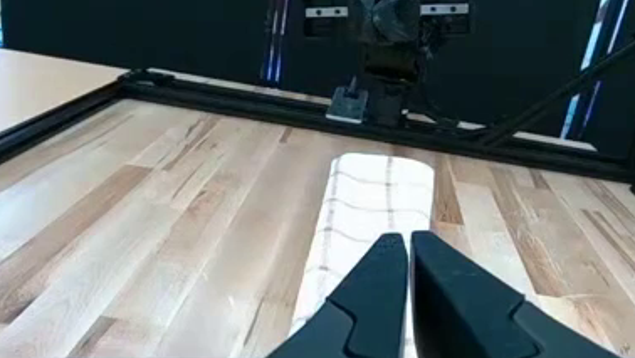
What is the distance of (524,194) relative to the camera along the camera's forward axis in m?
0.658

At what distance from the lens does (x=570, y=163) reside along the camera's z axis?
0.758 metres

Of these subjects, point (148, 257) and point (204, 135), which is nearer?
point (148, 257)

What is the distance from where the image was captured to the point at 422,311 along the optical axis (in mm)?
91

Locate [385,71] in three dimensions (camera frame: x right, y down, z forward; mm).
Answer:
(94, -146, 731)

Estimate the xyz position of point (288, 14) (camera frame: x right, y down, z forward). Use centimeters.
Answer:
(-7.4, -43.5, 143.6)

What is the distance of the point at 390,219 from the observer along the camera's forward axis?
0.513 metres

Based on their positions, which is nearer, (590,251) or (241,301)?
(241,301)

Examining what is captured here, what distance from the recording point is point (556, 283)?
0.468 metres

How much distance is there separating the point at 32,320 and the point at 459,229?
0.375m

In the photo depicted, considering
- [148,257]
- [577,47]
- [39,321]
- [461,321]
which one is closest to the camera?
[461,321]

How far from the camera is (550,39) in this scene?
1303 mm

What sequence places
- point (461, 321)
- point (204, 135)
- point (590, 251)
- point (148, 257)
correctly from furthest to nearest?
1. point (204, 135)
2. point (590, 251)
3. point (148, 257)
4. point (461, 321)

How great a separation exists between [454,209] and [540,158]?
253 millimetres

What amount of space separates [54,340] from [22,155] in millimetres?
303

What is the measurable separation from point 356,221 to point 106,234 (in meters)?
0.211

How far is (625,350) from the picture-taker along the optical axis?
1.276ft

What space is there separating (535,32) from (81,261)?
1216mm

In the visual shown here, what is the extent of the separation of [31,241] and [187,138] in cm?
27.3

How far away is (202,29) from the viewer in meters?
1.507

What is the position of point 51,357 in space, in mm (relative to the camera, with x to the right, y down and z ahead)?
(-151, 102, 325)

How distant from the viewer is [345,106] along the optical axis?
2.688 ft

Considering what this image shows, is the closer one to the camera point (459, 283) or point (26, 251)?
point (459, 283)
